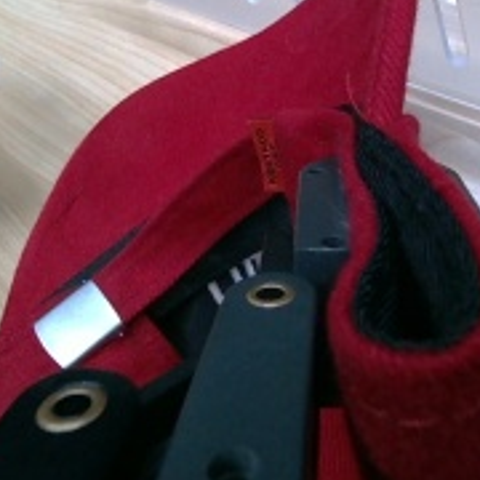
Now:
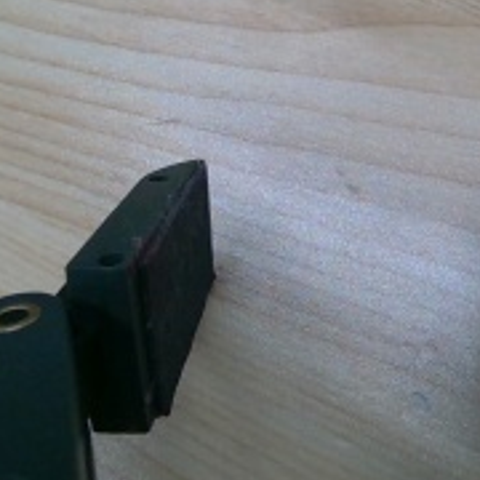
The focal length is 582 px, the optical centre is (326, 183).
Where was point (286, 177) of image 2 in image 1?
out of view
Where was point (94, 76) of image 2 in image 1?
hidden
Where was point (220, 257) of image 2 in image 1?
out of view
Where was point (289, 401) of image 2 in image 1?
out of view
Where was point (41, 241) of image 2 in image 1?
hidden
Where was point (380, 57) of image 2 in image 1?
out of view
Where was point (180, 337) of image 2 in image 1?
on the gripper
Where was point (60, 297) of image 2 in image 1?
on the gripper
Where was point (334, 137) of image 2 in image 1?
out of view
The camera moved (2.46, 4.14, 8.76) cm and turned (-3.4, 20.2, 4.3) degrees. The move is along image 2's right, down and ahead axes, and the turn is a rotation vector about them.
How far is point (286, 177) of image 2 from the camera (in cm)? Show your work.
In image 1: out of view, so can't triangulate
Estimated depth ≈ 11.9 cm
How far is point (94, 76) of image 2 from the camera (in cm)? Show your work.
In image 1: hidden, so can't triangulate
Estimated depth ≈ 13.1 cm
